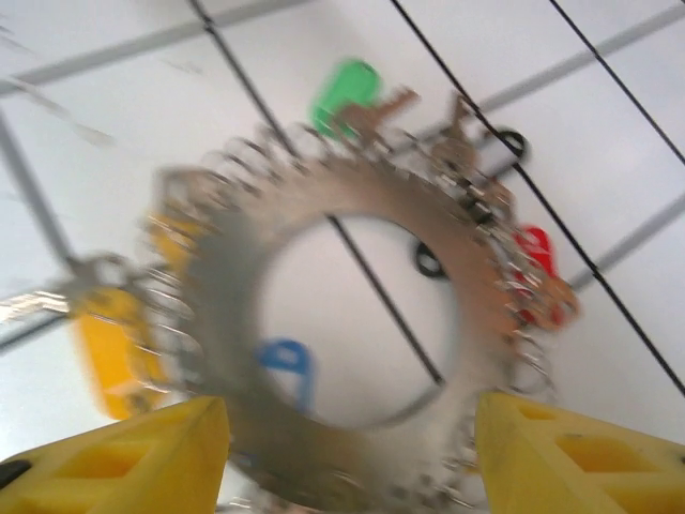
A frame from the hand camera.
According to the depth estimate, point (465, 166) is two hundred five millimetres from the camera.
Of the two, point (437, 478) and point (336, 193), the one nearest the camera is point (437, 478).
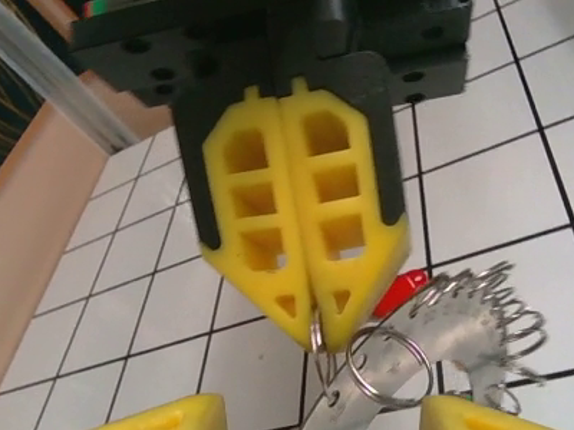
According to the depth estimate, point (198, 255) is five hundred seventy-nine millimetres from the camera.
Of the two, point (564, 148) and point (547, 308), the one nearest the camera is point (547, 308).
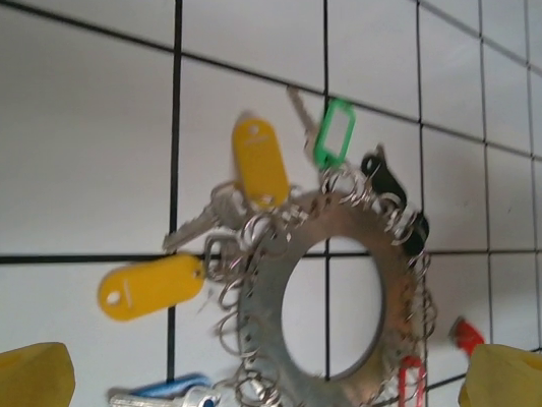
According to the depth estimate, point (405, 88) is three hundred five millimetres from the camera.
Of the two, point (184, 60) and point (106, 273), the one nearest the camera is point (106, 273).
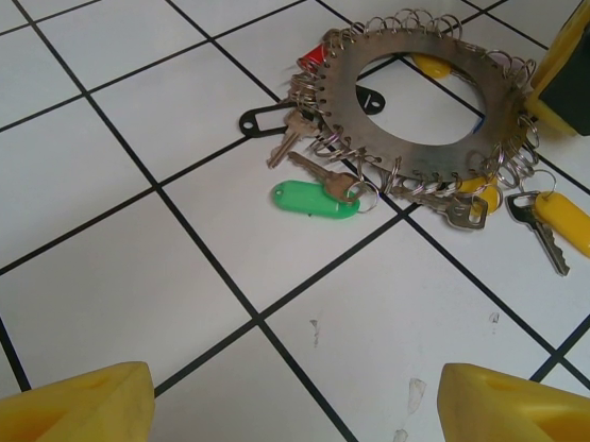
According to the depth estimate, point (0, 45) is three hundred nine millimetres from the camera.
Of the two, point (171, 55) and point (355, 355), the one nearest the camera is point (355, 355).
